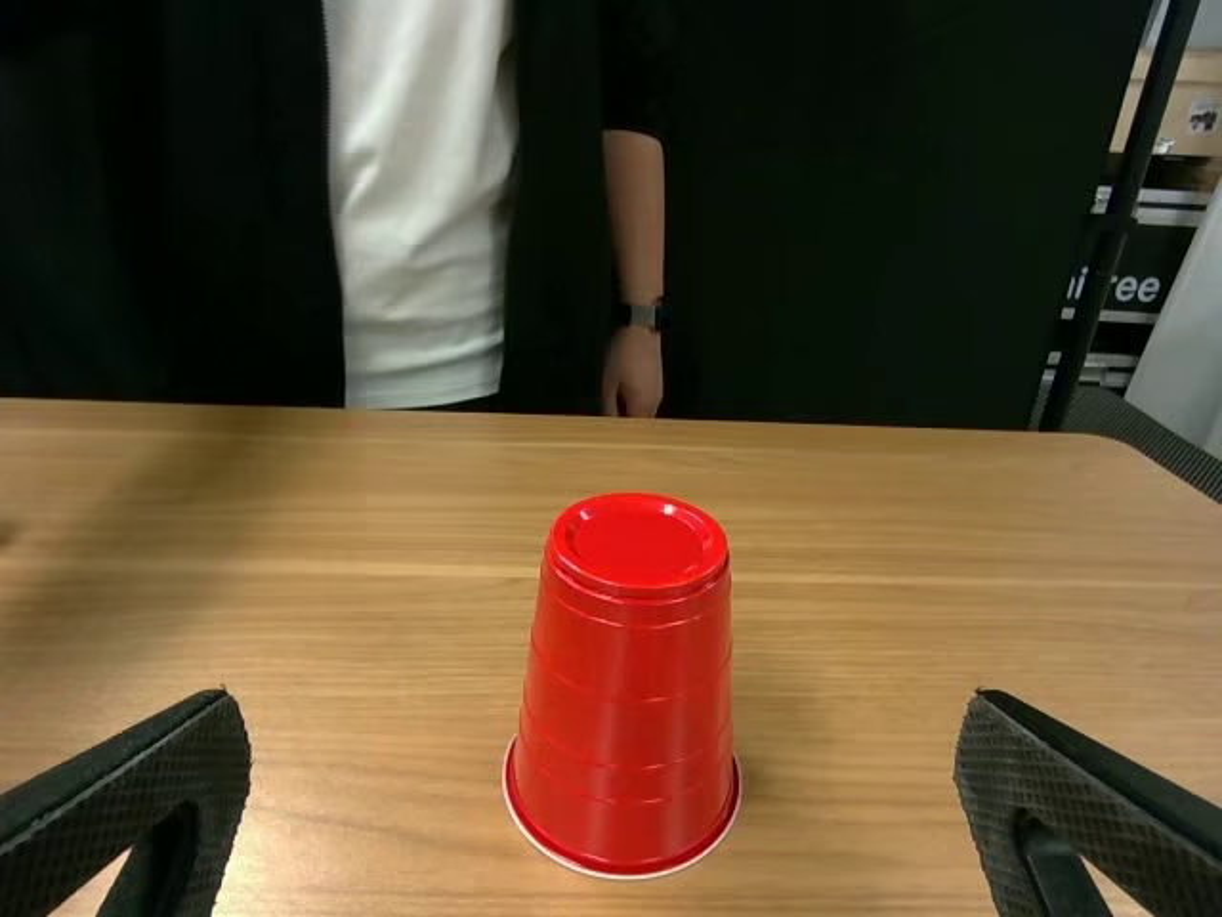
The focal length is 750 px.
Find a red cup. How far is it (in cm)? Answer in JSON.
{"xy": [621, 772], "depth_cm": 25.4}
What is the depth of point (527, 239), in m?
0.652
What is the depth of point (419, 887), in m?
0.259
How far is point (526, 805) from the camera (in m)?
0.281
